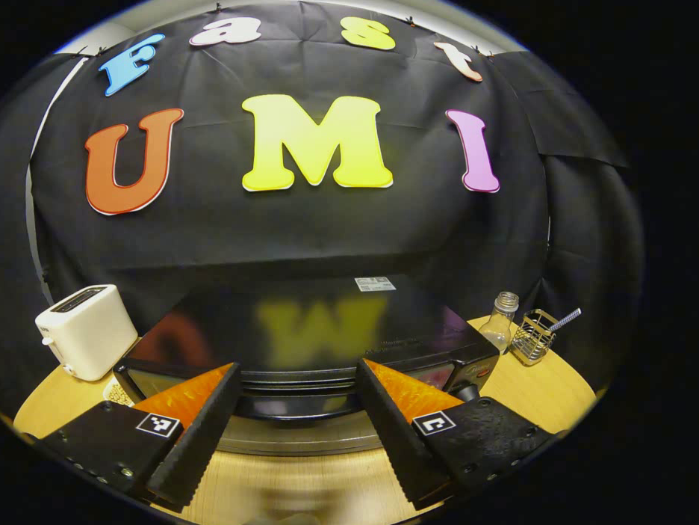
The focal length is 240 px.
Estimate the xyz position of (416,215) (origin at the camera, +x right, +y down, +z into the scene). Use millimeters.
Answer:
(165, -128, 552)

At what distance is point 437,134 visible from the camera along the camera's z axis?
532 mm

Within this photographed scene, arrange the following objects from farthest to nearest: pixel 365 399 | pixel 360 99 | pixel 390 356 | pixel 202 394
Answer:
pixel 360 99 → pixel 390 356 → pixel 365 399 → pixel 202 394

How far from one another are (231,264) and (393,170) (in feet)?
1.453

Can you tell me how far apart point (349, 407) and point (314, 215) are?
17.16 inches

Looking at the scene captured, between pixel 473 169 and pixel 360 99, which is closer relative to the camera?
pixel 360 99

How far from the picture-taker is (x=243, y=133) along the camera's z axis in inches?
16.47

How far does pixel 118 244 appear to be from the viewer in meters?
0.365

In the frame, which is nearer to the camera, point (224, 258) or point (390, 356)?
point (390, 356)

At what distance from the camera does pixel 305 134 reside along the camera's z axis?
1.503 feet

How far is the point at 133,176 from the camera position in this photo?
350 mm

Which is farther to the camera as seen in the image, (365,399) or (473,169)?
(473,169)

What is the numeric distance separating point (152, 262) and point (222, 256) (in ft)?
0.586

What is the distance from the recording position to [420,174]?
539 millimetres

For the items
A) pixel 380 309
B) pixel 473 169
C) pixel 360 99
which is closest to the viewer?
pixel 380 309

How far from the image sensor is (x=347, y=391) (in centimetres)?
13.7

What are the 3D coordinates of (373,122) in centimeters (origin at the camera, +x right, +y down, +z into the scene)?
(7.9, -38.5, 49.0)

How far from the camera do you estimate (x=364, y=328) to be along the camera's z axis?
19.9 cm

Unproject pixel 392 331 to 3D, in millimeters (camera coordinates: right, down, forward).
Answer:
(39, 66, 195)

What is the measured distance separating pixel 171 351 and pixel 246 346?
66 mm

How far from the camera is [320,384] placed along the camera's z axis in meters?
0.133

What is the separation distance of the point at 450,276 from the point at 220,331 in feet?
1.916

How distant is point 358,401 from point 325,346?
57 mm
